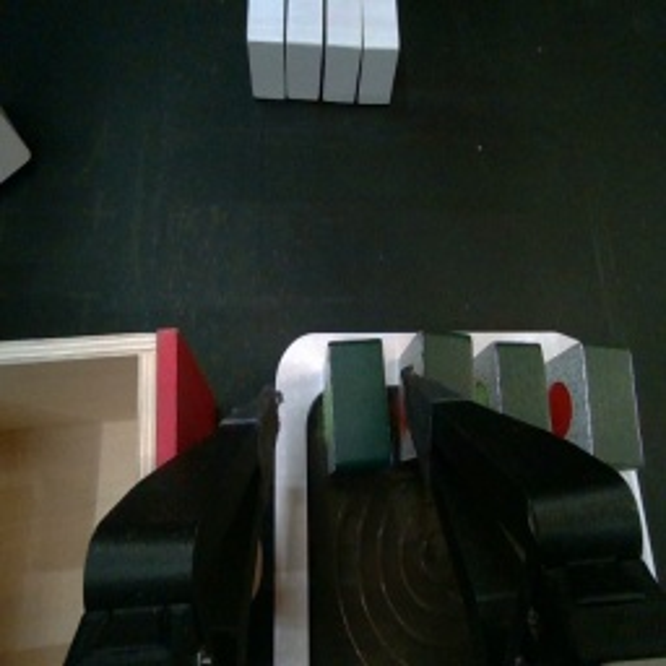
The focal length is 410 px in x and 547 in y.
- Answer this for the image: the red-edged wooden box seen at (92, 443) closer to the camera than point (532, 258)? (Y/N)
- Y
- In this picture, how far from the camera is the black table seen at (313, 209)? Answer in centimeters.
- 24.5 cm
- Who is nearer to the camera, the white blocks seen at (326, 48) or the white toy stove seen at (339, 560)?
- The white toy stove
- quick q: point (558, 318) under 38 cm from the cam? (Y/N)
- Y
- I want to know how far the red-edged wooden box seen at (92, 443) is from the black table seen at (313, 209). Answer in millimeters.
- 150 mm
